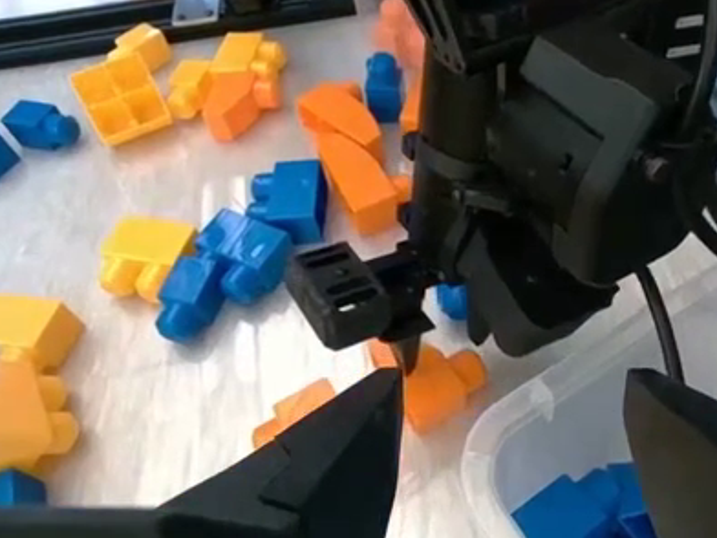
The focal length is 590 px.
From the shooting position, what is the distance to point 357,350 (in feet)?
1.381

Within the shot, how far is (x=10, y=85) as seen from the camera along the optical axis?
684 millimetres

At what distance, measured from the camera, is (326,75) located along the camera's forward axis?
0.619 metres

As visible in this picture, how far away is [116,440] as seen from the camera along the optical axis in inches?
16.21

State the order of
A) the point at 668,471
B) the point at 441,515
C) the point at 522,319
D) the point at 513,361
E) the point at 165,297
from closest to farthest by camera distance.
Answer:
the point at 668,471 < the point at 522,319 < the point at 441,515 < the point at 513,361 < the point at 165,297

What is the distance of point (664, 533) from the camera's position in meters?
0.081

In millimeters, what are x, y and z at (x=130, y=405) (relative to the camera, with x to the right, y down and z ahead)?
(-153, 94, 425)

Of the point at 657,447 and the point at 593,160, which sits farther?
the point at 593,160

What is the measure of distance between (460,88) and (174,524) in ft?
0.725

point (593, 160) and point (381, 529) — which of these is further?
point (593, 160)

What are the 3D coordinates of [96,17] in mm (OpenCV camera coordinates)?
(-294, -286, 733)

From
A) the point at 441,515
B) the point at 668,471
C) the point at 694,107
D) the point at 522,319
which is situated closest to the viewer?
the point at 668,471

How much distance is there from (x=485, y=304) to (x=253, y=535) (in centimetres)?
22.7

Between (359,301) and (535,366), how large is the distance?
0.173m

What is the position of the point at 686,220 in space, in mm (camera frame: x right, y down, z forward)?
(114, -17, 193)

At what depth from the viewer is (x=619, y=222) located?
183 millimetres

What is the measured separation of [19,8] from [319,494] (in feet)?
2.868

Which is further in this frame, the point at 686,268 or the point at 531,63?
the point at 686,268

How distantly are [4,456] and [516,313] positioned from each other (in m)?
0.315

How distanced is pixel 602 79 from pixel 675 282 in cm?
29.0

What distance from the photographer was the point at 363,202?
0.461 metres

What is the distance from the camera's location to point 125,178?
22.34 inches

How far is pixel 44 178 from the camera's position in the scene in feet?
1.920
